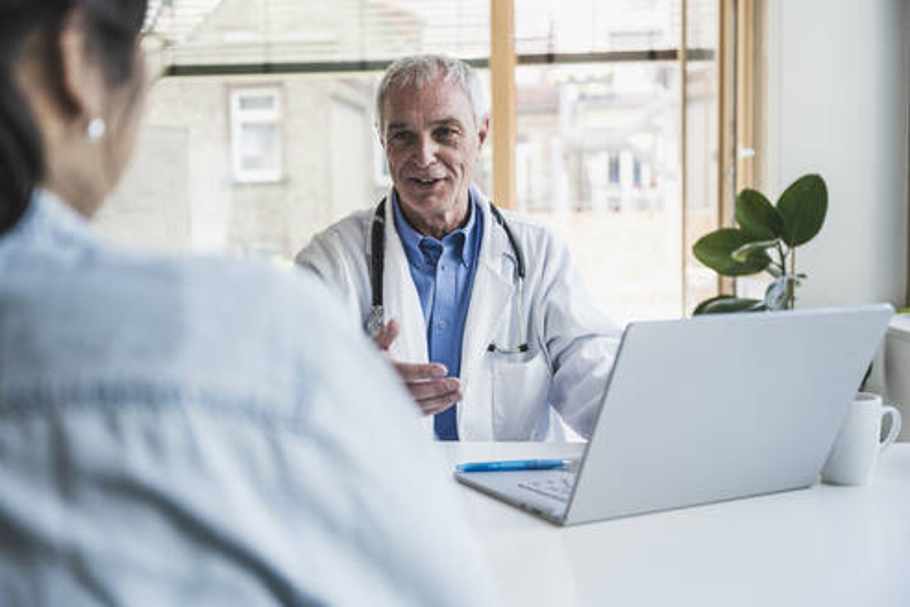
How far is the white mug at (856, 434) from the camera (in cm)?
123.6
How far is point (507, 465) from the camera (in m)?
1.310
